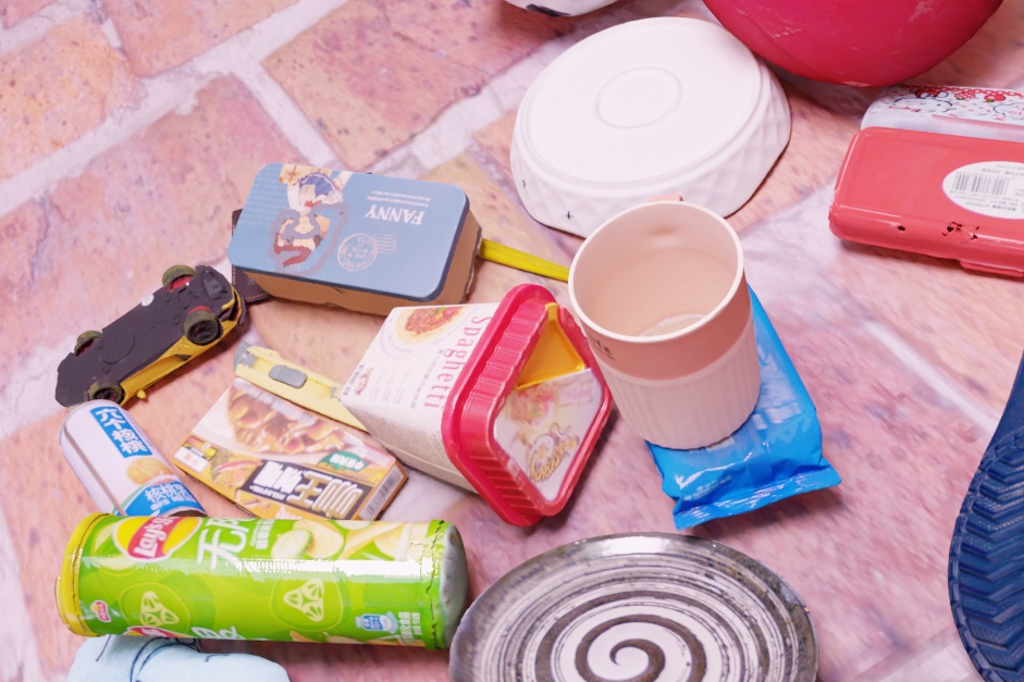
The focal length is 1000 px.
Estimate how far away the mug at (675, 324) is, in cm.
51.3
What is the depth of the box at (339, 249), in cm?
70.3
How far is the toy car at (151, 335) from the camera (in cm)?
74.6
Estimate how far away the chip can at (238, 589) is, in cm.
56.0
